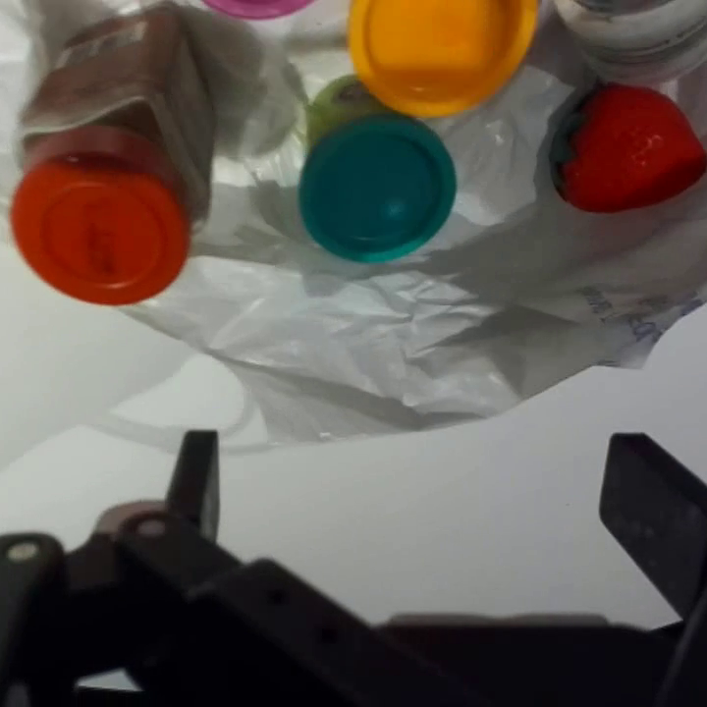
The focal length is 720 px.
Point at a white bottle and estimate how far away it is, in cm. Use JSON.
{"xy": [648, 40], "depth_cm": 20.9}
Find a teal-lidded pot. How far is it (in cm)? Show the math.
Position in the image: (377, 192)
Edges: (309, 142), (438, 230)
Size in the image = sqrt((438 - 309)^2 + (230 - 142)^2) = 156 px
Physical size: about 4.8 cm
Distance from the camera = focal length * physical size / size in the image = 720 * 4.8 / 156 = 22.2 cm
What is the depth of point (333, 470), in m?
0.416
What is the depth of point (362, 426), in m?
0.231
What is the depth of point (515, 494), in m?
0.438
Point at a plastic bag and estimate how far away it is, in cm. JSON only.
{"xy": [407, 345], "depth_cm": 22.9}
